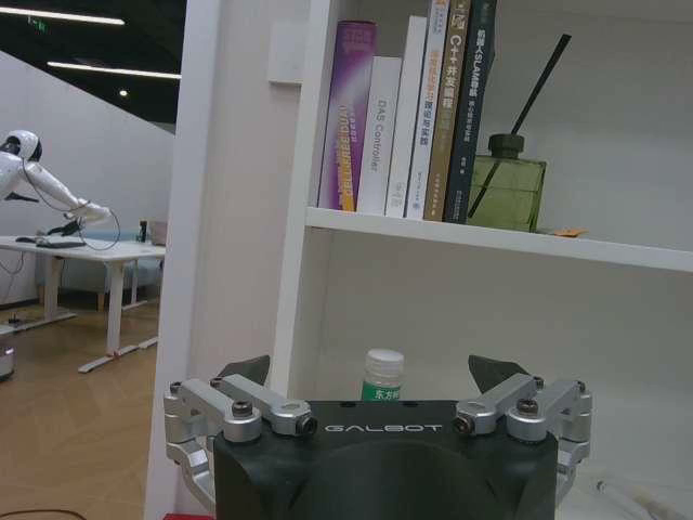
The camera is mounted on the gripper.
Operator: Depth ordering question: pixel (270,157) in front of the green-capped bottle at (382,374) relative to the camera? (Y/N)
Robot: N
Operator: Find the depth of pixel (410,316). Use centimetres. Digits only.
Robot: 65
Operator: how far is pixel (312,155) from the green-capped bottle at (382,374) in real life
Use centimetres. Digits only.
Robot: 23
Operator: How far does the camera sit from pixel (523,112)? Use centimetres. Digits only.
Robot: 51
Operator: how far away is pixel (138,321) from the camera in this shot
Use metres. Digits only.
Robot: 3.82
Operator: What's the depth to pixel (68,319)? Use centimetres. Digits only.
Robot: 363
